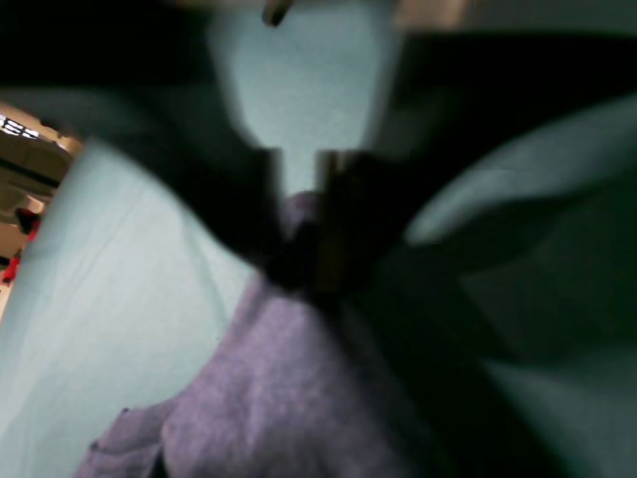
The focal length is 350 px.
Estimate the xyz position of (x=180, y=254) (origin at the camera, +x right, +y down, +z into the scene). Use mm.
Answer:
(-92, 10, 232)

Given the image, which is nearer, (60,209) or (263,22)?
(263,22)

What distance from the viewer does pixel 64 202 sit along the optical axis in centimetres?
65.5

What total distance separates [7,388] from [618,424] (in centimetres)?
56.2

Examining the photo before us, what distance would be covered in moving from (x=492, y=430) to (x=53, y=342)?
0.411 m

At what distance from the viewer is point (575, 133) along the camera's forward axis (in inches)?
3.91

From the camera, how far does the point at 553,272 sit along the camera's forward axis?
9.0 cm

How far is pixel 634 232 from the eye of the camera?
83 millimetres

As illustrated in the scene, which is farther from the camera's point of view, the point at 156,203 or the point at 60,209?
the point at 60,209

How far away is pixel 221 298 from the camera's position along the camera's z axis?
0.590 feet

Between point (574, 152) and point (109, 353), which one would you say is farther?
point (109, 353)

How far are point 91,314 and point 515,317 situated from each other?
0.334 metres

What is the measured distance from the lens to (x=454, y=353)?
0.319 feet

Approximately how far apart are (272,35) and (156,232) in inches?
6.98

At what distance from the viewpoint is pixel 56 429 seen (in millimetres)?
262

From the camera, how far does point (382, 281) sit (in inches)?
4.68

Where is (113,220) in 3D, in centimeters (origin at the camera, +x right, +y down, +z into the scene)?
(-22.0, -2.0, 37.4)
